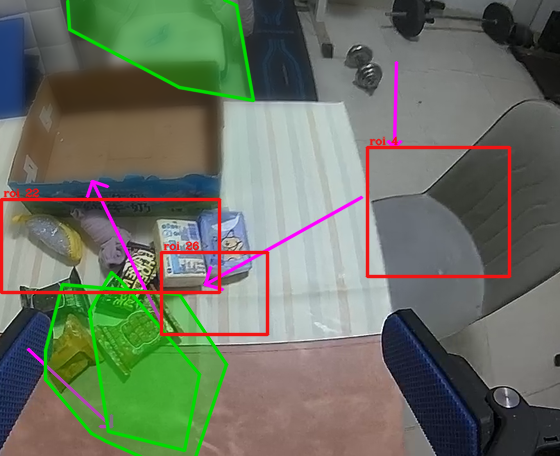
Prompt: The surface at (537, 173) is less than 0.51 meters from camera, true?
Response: nope

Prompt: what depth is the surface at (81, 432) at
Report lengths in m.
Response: 0.425 meters

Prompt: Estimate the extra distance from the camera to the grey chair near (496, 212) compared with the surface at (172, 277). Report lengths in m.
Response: 0.329 meters

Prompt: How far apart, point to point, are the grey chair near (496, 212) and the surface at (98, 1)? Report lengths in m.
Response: 1.449 meters

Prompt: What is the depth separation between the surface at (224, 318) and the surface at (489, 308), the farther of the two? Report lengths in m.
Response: 0.308 meters

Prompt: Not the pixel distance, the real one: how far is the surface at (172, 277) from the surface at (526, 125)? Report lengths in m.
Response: 0.770 meters

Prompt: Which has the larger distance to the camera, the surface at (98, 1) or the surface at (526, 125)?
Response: the surface at (98, 1)

